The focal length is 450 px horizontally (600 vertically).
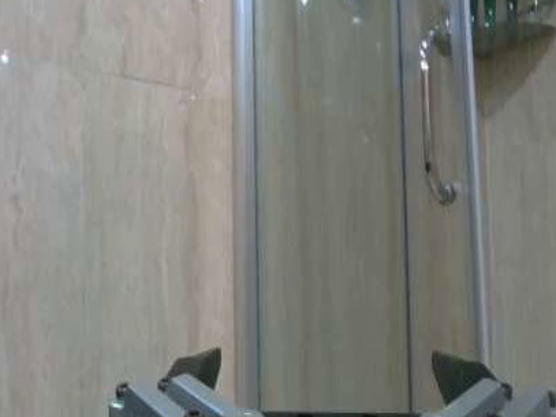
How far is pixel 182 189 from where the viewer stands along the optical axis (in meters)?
0.745

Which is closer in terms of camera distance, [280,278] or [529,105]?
[280,278]

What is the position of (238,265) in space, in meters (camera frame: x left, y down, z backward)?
(0.067, 0.074, -0.772)

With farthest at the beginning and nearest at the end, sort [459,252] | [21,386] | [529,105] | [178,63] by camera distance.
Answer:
[529,105]
[178,63]
[21,386]
[459,252]

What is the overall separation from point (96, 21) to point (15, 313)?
33.4 centimetres

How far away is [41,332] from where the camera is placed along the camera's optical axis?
0.631m

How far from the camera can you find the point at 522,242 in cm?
114.6

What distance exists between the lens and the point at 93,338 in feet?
2.176

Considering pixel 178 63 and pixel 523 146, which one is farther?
pixel 523 146

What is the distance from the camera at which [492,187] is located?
120.7 cm

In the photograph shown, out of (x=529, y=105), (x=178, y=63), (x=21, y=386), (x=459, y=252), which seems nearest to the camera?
(x=459, y=252)

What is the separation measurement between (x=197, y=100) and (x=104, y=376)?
0.356 metres

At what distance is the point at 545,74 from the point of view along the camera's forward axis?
1.117 meters

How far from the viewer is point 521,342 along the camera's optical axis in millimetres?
1141

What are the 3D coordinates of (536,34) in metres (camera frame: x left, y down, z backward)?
(-0.680, -0.343, -1.138)

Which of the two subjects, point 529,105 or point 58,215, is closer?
point 58,215

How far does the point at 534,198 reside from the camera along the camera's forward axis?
1.125 meters

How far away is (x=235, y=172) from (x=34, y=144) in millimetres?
300

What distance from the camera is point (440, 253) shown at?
0.484 m

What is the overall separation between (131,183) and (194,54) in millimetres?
198

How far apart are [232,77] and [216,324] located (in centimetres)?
32.3

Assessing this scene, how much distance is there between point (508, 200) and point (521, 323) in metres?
0.248

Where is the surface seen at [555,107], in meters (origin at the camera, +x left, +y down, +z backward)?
(-0.705, -0.193, -1.095)
